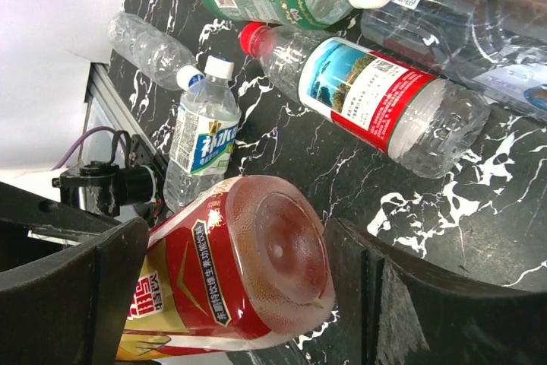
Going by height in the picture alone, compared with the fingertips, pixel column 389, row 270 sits lower.
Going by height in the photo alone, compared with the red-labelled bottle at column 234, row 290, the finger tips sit higher.
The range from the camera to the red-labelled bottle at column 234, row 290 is 11.6cm.
